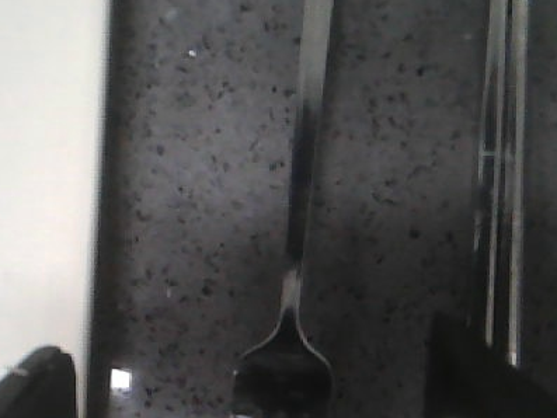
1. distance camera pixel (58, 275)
175 millimetres
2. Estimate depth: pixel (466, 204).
179 millimetres
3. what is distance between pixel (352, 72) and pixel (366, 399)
84 millimetres
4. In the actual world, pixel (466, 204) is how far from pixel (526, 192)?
15 millimetres
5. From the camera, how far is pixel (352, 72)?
179 millimetres
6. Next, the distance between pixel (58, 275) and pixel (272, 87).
73 millimetres
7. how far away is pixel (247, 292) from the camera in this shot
178 millimetres
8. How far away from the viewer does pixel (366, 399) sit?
178 millimetres
